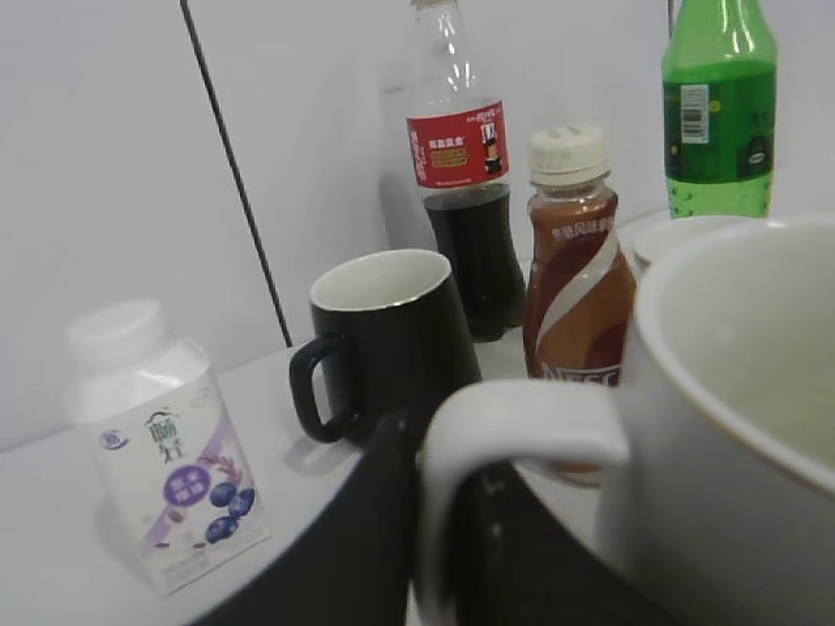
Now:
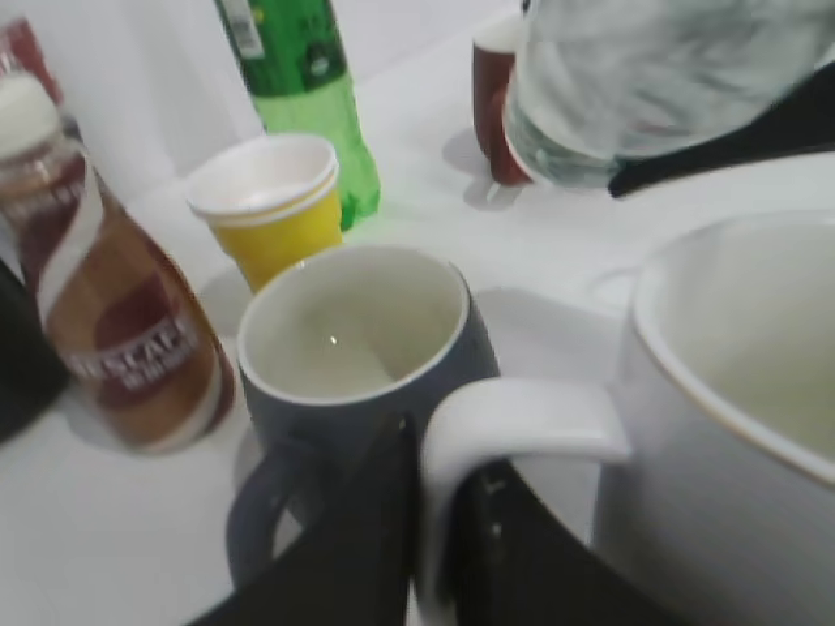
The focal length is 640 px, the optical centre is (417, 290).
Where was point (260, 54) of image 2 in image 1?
[703, 141]
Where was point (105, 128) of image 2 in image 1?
hidden
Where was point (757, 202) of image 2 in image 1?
out of view
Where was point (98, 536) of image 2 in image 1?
hidden
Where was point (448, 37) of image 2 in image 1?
[803, 159]
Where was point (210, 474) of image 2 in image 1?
hidden
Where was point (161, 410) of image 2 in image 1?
hidden
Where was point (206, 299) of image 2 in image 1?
hidden
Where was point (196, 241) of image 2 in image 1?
hidden
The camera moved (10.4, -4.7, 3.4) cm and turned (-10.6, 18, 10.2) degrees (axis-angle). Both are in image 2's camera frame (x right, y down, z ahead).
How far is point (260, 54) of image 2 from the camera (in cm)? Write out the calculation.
Match in image 1: (703, 141)
Lens distortion: small
Corrected for the turn = (703, 141) rotated by (10.6, -18, -10.2) degrees = (456, -5)
Disparity in x = 456 - 260 = 196 px
Pixels from centre = 456 - 417 = 39 px
Depth = (focal length * move right - pixels from centre * move ahead) / disparity = (640 * 10.4 - 39 * 3.4) / 196 = (6656 - 132.6) / 196 = 6523.4 / 196 = 33.3 cm
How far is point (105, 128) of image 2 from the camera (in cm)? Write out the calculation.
Match in image 1: hidden, so can't triangulate
Depth by eye ≈ 46.6 cm
